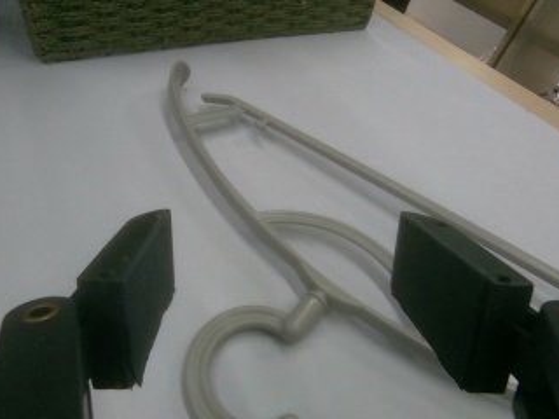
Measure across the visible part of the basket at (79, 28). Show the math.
Real span ≈ 30.9 cm
Opposite edges: (28, 31), (322, 31)
Span in the image = 322 − 28 = 294 px
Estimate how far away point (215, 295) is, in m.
0.205
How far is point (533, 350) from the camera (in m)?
0.065
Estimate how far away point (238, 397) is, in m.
0.172
